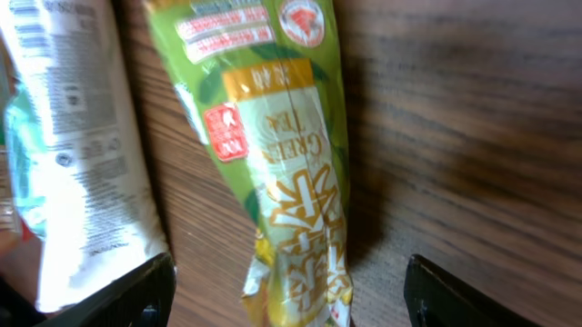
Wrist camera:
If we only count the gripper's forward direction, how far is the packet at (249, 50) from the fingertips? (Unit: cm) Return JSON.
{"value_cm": 2.0}
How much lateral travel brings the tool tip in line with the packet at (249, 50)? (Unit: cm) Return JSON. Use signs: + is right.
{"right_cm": -1.1}
